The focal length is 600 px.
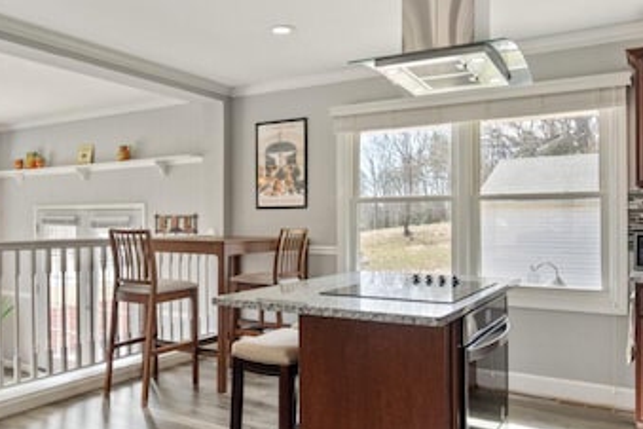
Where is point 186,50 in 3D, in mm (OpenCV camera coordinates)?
(-958, -1151, 4171)

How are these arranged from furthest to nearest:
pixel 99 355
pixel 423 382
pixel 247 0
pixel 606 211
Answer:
pixel 99 355, pixel 606 211, pixel 247 0, pixel 423 382

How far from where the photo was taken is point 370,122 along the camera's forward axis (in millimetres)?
4629

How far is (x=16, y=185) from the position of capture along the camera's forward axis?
7080 millimetres

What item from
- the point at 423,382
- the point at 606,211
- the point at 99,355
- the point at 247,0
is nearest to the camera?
the point at 423,382

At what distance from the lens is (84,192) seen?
21.2ft

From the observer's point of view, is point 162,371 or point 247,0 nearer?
point 247,0

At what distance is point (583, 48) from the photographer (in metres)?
4.07

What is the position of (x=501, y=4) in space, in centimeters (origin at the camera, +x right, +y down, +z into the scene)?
(98, -116, 352)

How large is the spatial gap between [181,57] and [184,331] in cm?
244

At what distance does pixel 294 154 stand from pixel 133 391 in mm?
2283

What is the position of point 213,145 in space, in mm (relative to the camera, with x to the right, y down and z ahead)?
(-983, -617, 5314)

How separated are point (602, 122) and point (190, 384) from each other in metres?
3.22

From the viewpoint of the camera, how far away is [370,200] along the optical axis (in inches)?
186

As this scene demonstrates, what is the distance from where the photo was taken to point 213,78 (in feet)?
16.4

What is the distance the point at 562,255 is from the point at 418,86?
6.04 feet

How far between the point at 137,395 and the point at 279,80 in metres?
2.76

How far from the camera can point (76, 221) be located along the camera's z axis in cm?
654

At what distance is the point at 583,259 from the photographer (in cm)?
407

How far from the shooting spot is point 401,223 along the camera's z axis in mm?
4617

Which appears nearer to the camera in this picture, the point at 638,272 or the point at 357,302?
the point at 357,302

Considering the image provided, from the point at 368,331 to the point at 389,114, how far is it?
2627 millimetres
